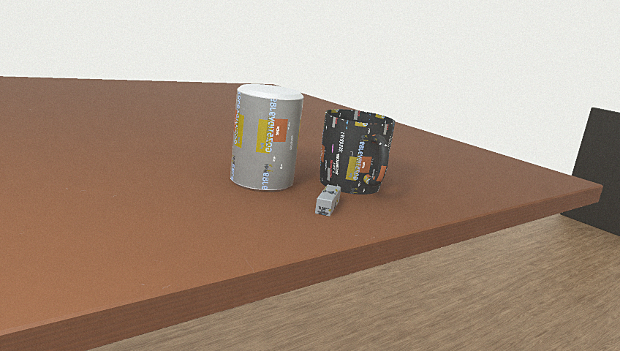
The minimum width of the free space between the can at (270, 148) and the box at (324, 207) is 44 millimetres.
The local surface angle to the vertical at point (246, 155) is 0 deg.
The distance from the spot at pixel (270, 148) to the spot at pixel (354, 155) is 100 millimetres.
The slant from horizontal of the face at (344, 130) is 90 deg.
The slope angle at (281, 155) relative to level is 90 deg.
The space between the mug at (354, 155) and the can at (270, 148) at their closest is 34 millimetres.
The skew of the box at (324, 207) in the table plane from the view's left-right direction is 76 deg.
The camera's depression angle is 17 deg.
